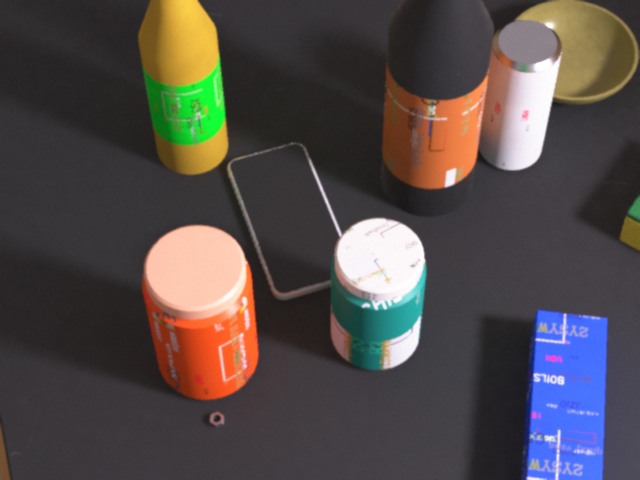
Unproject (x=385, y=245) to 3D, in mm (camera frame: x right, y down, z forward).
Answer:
(46, 4, 987)

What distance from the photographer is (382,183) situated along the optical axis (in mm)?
1153

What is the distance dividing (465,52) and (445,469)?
0.302 m

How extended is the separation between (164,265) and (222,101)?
214 millimetres

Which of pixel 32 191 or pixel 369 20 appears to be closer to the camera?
pixel 32 191

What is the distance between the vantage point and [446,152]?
1069 millimetres

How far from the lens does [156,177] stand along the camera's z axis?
1165 mm

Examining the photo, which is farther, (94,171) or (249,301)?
(94,171)

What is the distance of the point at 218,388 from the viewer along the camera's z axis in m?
1.032

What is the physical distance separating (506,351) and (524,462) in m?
0.101

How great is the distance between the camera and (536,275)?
1.109 m

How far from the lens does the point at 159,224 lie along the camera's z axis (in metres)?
1.138

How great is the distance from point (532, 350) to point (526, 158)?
0.184 m

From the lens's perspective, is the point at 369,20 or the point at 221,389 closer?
the point at 221,389

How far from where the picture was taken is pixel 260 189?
1.147 metres

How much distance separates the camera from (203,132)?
1.125 m

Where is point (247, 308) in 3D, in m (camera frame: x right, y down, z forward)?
(-0.051, 0.048, 0.978)

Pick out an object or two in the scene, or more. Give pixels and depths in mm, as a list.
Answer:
- can (518, 93): 1078 mm
- phone (287, 218): 1131 mm
